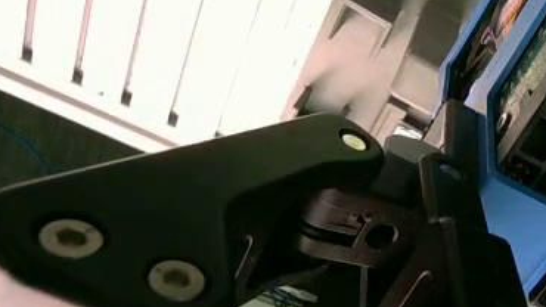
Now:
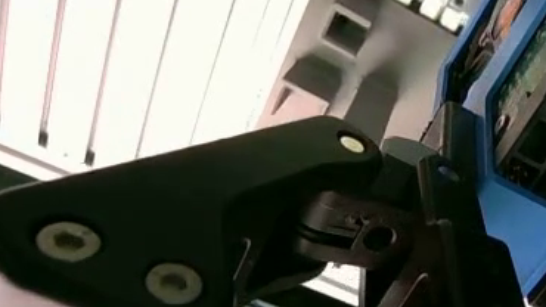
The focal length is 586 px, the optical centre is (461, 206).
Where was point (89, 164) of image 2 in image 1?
[125, 106]
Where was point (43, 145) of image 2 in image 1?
[78, 83]
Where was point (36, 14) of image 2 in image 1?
out of view
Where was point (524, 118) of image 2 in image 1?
moved
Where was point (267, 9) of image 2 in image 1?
out of view
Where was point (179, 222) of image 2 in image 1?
on the gripper
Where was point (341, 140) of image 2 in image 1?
on the gripper
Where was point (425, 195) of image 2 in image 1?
on the gripper
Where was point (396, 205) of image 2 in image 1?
on the gripper
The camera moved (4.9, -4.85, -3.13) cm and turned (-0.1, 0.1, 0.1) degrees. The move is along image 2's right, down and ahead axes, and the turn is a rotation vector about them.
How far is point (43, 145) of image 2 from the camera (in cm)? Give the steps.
Match in image 1: (78, 83)
Lens distortion: too large to triangulate
Depth by eye ≈ 50.9 cm
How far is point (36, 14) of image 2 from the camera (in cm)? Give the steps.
Match in image 1: out of view, so can't triangulate
Depth by eye ≈ 44.6 cm
